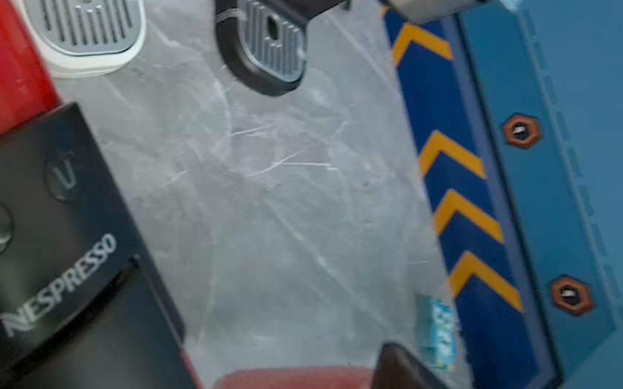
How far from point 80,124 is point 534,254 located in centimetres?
75.4

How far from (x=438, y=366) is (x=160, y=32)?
48.0 centimetres

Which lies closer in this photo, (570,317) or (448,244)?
(570,317)

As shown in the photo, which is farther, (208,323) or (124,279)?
(208,323)

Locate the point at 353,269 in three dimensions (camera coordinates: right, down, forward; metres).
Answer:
(0.035, 0.070, 0.583)

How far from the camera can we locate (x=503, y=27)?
77.0cm

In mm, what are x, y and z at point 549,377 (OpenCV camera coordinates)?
(279, 206, 803)

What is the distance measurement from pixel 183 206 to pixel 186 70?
0.374ft

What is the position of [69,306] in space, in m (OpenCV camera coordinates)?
(-0.053, 0.024, 0.104)

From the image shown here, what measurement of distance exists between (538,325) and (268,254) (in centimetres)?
46.4

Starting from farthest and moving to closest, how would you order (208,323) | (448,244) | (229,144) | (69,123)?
(448,244) → (229,144) → (208,323) → (69,123)

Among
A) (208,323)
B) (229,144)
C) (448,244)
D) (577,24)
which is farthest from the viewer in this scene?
(448,244)

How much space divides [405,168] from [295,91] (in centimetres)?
22.9

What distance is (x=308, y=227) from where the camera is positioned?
52.9cm

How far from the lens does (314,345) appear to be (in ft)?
1.668

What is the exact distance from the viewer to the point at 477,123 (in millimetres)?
802

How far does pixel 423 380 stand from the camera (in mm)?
101

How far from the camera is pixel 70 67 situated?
29.9cm

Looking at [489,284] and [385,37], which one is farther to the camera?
[489,284]

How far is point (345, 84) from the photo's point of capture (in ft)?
2.088

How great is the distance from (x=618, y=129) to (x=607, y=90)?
1.80 inches

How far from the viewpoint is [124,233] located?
0.401 ft

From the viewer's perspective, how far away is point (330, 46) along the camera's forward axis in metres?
0.624
